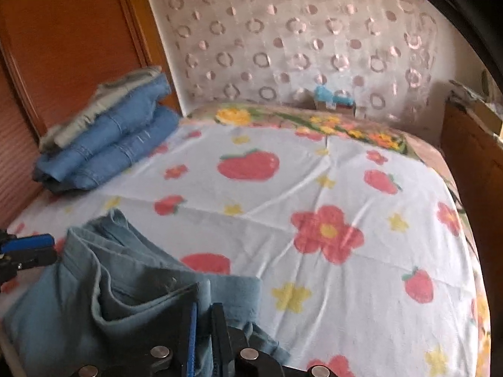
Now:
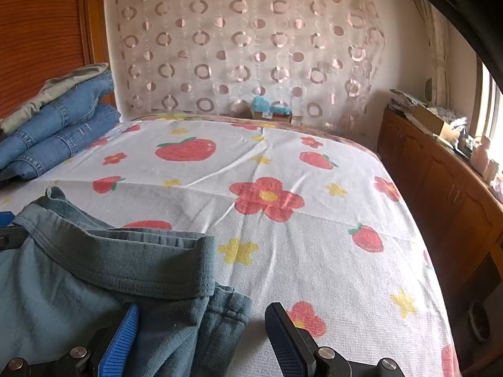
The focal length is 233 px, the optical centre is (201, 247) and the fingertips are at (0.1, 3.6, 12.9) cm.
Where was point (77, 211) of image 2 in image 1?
[136, 239]
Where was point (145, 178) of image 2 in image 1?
[207, 200]
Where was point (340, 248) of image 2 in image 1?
[390, 297]
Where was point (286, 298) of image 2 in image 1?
[327, 350]
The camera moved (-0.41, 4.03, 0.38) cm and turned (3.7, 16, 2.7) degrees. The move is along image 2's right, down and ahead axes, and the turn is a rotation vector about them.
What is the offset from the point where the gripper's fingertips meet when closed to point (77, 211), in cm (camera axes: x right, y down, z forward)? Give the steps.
Same point in image 1: (136, 239)
Lens distortion: too large to triangulate
Depth ≈ 18.5 cm
Right of the camera ≈ -11.1 cm
Down from the camera ≈ -3.2 cm
Offset = (right, down, depth) - fingertips = (-11.1, -3.2, 18.5) - (0.1, 3.6, 12.9) = (-11.2, -6.8, 5.6) cm
Between the fingers? no
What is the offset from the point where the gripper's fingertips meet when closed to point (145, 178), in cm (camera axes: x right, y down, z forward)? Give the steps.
Same point in image 1: (207, 200)
Lens distortion: too large to triangulate
Depth ≈ 23.1 cm
Right of the camera ≈ -5.9 cm
Down from the camera ≈ -7.2 cm
Offset = (right, down, depth) - fingertips = (-5.9, -7.2, 23.1) - (0.1, 3.6, 12.9) = (-6.0, -10.8, 10.2) cm
Between the fingers? no
